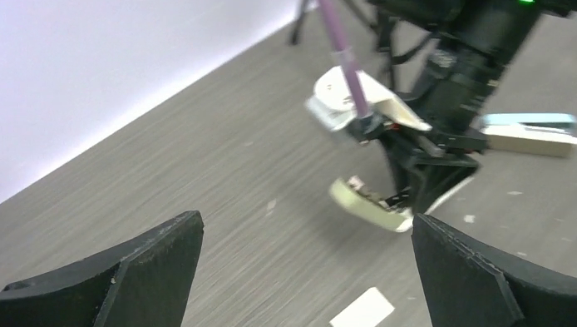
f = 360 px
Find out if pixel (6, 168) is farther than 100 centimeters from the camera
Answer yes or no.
no
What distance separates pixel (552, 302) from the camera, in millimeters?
60
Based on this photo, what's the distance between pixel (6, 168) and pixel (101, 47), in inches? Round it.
10
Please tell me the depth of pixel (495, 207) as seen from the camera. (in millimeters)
392
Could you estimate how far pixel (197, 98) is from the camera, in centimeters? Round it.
64
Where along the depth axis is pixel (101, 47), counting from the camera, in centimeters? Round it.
58
